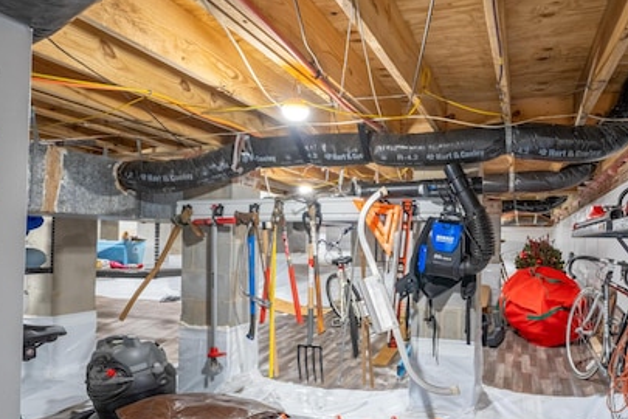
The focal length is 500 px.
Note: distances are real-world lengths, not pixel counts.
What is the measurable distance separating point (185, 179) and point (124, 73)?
1316mm

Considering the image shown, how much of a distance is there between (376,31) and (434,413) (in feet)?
10.1

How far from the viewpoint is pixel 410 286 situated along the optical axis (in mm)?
3629

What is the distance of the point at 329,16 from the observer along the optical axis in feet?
7.38

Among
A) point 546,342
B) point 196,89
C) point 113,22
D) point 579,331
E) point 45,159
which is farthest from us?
point 546,342

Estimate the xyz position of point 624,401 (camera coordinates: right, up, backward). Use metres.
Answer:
(2.19, -1.36, -3.47)

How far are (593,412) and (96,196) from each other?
4272mm

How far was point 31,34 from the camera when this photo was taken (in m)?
1.16

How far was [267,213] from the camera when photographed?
4.35 m

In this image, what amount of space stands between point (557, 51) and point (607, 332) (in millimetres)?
3095

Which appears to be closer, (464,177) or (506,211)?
(464,177)

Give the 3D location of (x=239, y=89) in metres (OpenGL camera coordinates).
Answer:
(-0.40, 0.64, -2.73)

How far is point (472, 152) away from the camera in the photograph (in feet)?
10.1

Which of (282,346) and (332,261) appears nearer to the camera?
(332,261)

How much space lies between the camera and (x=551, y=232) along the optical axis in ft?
40.5

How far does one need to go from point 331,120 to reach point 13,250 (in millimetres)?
2819

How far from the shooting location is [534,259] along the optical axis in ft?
24.9

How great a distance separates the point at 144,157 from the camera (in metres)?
4.42

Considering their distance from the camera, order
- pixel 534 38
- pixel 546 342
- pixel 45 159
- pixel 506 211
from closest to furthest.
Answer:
pixel 534 38
pixel 45 159
pixel 546 342
pixel 506 211

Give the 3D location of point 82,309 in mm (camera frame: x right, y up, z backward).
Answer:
(-2441, -1064, -5353)

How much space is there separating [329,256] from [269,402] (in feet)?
5.00

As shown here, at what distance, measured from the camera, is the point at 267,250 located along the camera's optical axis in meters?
4.42

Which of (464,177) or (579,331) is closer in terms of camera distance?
(464,177)
